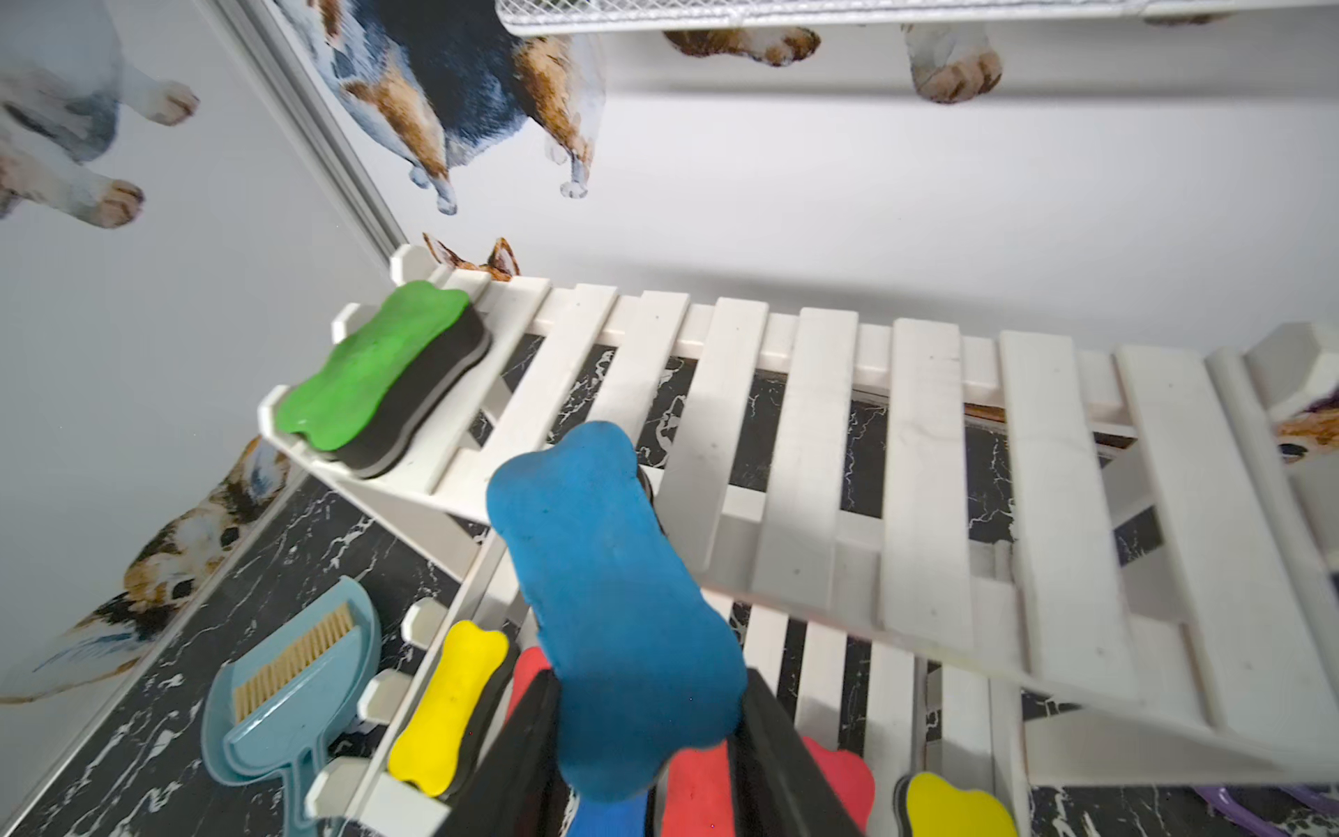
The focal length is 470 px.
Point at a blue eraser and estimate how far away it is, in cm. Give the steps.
Position in the image: (639, 646)
Endpoints: (572, 429), (665, 762)
Apparent span = √((665 − 572)² + (762 − 429)²) = 346 px
Real span ≈ 7.2 cm
Depth = focal length × real span / apparent span = 470 × 7.2 / 346 = 9.8 cm
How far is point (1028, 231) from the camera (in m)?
0.337
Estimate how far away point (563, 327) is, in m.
0.188
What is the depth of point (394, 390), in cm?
15.5
